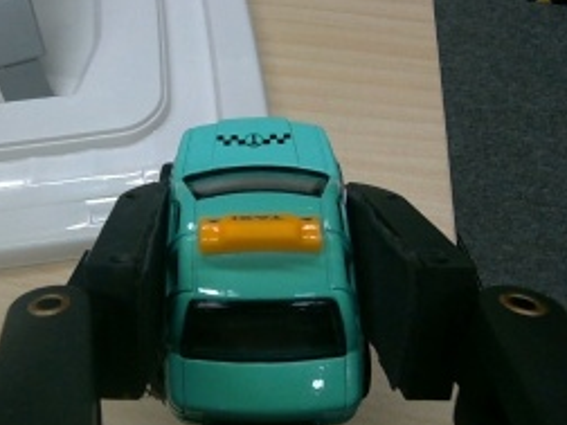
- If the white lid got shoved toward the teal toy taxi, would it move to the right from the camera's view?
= yes
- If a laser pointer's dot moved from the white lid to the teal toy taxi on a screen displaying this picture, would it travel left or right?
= right
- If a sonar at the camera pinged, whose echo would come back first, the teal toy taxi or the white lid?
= the teal toy taxi
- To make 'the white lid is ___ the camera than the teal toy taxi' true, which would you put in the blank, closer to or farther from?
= farther from
